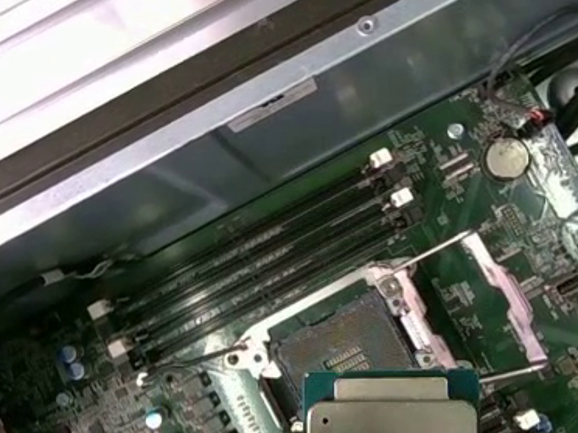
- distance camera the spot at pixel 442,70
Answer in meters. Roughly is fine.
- 0.24 m
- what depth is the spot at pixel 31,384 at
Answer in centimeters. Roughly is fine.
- 31 cm
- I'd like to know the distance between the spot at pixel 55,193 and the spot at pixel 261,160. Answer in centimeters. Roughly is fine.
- 10 cm
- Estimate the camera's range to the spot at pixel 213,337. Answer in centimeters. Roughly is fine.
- 30 cm
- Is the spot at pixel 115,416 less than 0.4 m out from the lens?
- yep
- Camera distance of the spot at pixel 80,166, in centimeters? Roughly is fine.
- 16 cm
